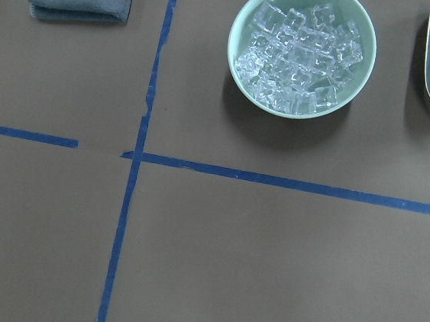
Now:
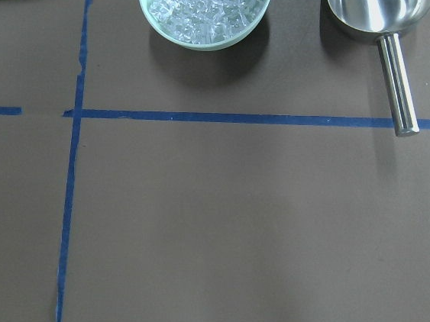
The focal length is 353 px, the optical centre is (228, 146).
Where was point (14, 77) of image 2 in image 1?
[74, 108]
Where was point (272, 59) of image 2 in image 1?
[350, 131]
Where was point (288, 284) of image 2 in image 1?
out of view
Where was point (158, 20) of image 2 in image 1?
[241, 77]
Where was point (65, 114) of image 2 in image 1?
[124, 155]
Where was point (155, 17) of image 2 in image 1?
[238, 74]
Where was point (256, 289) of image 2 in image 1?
out of view
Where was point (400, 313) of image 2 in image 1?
out of view
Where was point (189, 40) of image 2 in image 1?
[272, 105]
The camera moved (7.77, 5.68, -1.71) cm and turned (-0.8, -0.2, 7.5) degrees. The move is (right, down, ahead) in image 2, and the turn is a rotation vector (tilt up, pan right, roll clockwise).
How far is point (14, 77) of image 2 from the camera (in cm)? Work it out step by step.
Same point in image 1: (74, 108)
Lens distortion: small
With the camera's turn undone = (74, 108) rotated by (0.8, 0.2, -7.5) degrees = (71, 123)
Parallax in x = 71 - 14 = 57 px
Pixels from centre = 71 - 228 = -157 px
Depth = (focal length * move right - pixels from centre * move ahead) / parallax = (353 * 7.77 - (-157) * (-1.71)) / 57 = (2742.81 - 268.47) / 57 = 2474.34 / 57 = 43.4 cm
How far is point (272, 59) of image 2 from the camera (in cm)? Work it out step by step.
Same point in image 1: (350, 131)
Lens distortion: small
With the camera's turn undone = (350, 131) rotated by (0.8, 0.2, -7.5) degrees = (348, 110)
Parallax in x = 348 - 272 = 76 px
Pixels from centre = 348 - 228 = 120 px
Depth = (focal length * move right - pixels from centre * move ahead) / parallax = (353 * 7.77 - 120 * (-1.71)) / 76 = (2742.81 - (-205.2)) / 76 = 2948.01 / 76 = 38.8 cm
